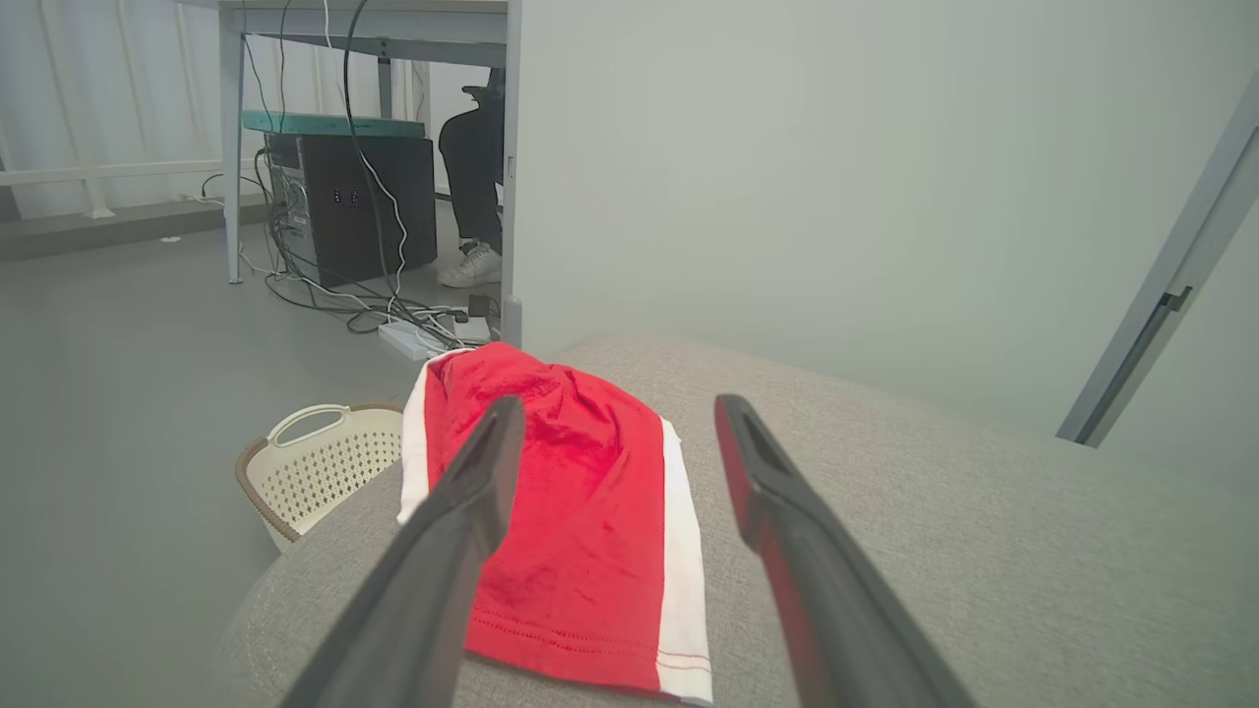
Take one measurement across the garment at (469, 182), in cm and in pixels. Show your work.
Real span ≈ 40.8 cm
Endpoints: (469, 238), (471, 111)
Span in the image = √((471 − 469)² + (238 − 111)²) = 127 px
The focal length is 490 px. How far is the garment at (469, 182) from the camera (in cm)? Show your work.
Distance = focal length × real span / span in the image = 490 × 40.8 / 127 = 157.4 cm
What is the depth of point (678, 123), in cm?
76.9
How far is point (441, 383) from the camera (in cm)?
38.0
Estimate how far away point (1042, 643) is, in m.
0.236
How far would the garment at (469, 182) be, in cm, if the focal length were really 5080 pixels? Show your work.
Distance = focal length × real span / span in the image = 5080 × 40.8 / 127 = 1632.0 cm
